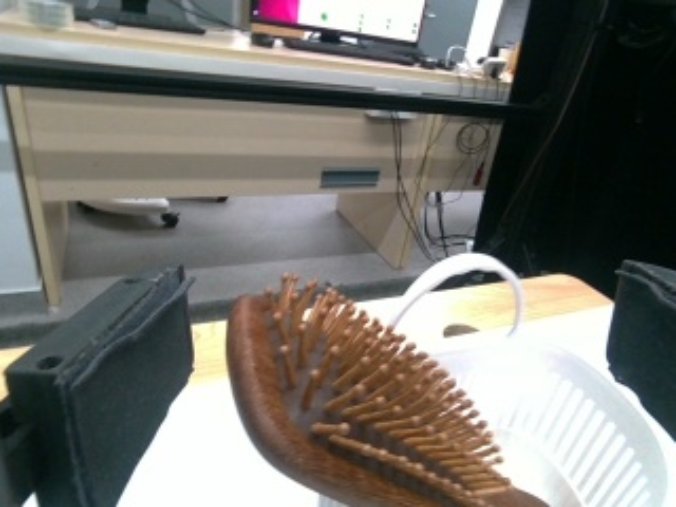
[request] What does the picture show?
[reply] A wooden hairbrush is held up near a white plastic basket between two dark gripper jaws, with an office desk and monitor in the background.
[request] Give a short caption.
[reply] Hairbrush and white basket in an office
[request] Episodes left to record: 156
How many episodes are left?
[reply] 156 episodes
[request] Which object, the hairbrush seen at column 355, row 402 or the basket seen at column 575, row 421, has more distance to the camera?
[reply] basket
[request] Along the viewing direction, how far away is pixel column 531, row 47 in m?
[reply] 1.2
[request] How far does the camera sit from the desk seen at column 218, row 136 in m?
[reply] 1.3
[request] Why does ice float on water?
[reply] Ice is less dense than liquid water.
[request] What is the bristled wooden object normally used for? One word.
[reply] Brushing
